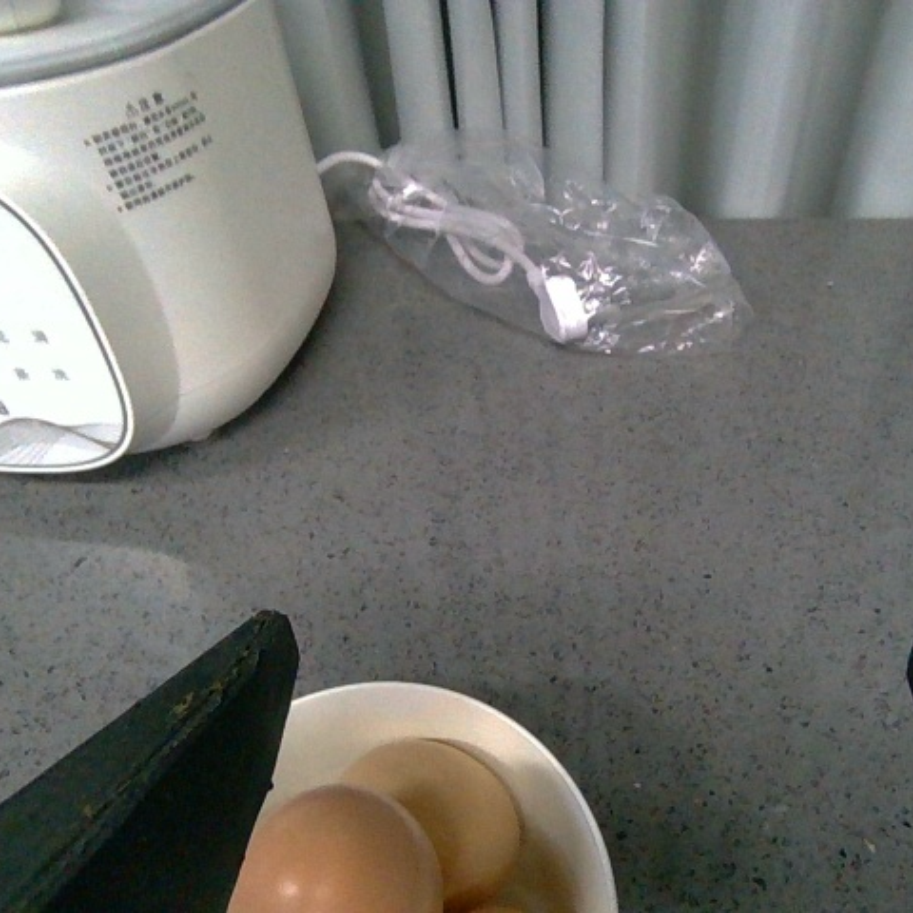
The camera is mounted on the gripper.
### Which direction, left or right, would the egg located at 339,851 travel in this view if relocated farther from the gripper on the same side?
Left

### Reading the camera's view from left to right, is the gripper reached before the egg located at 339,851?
No

